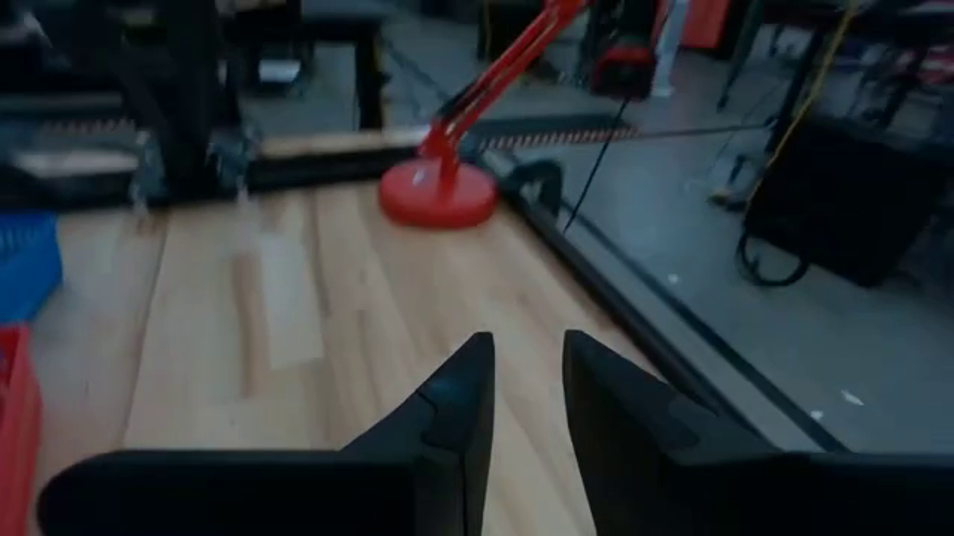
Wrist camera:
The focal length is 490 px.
Q: Tell the distance of the fingers tips to the red basket @ column 21, row 407. (Unit: millimetres)
A: 347 mm.
